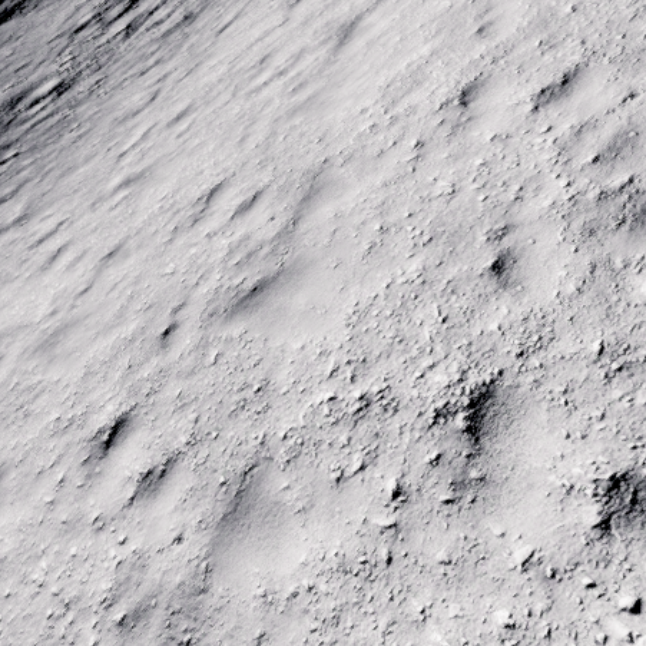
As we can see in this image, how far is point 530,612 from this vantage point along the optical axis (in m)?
2.66

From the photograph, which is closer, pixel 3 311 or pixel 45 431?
pixel 45 431

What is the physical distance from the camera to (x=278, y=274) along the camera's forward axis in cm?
567

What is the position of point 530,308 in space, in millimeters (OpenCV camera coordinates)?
(1652, -104, 3778)

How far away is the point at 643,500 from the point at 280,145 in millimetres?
6756

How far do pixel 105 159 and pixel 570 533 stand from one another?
485 inches

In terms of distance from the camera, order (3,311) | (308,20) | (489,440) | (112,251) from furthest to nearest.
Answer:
(308,20) → (3,311) → (112,251) → (489,440)

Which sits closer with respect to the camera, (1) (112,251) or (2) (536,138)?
(2) (536,138)

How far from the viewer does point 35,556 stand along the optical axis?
15.4 feet

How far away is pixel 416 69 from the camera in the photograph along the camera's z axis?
269 inches

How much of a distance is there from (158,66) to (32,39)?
40.6ft

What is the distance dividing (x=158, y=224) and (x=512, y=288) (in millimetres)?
6205

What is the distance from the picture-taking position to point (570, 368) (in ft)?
11.0

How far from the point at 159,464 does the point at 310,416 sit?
1.79 metres

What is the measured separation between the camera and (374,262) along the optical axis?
4978 mm

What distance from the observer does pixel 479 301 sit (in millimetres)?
4054

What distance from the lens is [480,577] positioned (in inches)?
113

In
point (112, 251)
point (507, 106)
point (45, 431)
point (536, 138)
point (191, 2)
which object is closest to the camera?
point (536, 138)

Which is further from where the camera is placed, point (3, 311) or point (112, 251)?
point (3, 311)

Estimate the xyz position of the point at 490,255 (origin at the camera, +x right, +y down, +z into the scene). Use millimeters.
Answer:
(1506, -599, 4281)

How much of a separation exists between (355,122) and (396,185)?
188cm

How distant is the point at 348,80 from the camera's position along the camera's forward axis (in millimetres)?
7753

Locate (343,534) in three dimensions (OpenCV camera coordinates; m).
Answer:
(0.14, 1.61, 3.42)
